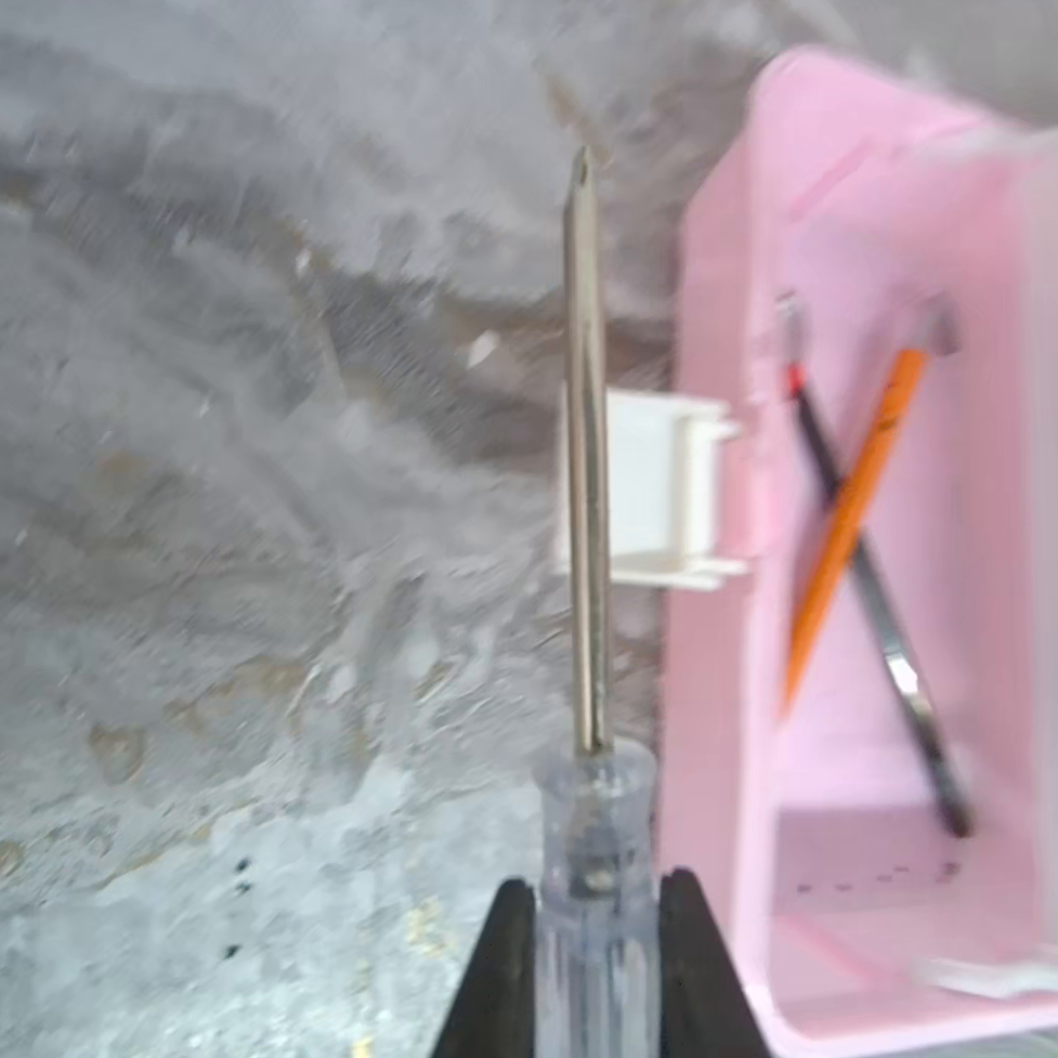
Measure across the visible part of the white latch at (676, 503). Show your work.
True size: about 5.0 cm
Edge pixels: (675, 394), (678, 587)
Apparent size = sqrt((678 - 675)^2 + (587 - 394)^2) = 193 px
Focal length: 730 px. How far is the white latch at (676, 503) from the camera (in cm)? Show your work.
Distance from the camera = focal length * true size / apparent size = 730 * 5.0 / 193 = 18.9 cm
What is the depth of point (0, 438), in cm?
20.3
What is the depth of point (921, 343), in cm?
31.5
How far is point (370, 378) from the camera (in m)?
0.24
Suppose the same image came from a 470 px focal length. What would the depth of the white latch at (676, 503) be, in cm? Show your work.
Distance from the camera = focal length * true size / apparent size = 470 * 5.0 / 193 = 12.2 cm
